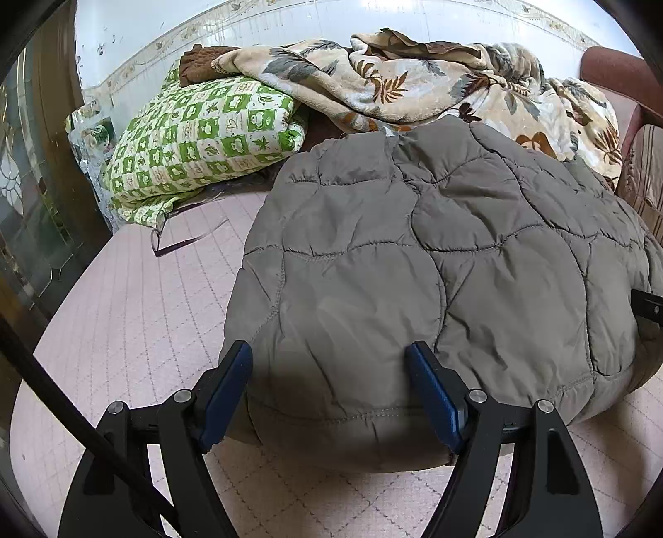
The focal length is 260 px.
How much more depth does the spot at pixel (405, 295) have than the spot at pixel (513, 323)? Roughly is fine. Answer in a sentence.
That's about 3 cm.

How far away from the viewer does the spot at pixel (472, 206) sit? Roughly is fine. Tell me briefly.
Depth: 15 cm.

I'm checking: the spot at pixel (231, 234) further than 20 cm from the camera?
yes

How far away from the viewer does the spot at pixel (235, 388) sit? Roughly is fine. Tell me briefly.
Roughly 9 cm from the viewpoint.

